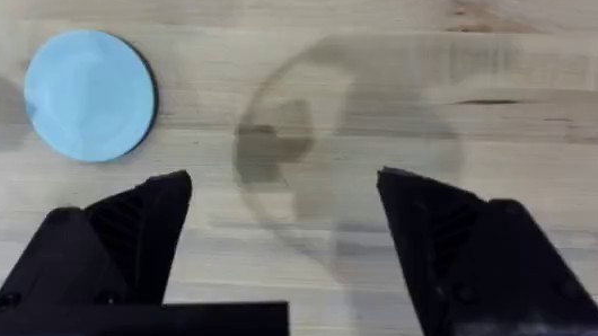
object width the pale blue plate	12.0 centimetres
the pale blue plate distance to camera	36.3 centimetres
